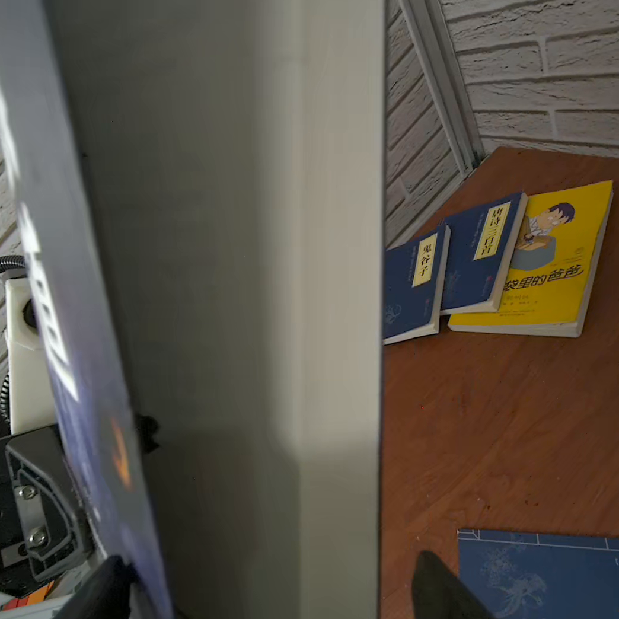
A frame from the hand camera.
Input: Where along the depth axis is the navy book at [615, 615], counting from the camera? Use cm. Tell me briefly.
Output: Approximately 31 cm.
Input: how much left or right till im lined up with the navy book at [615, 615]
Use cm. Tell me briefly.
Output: 26 cm right, roughly.
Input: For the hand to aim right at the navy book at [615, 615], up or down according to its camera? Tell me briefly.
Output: Go down.
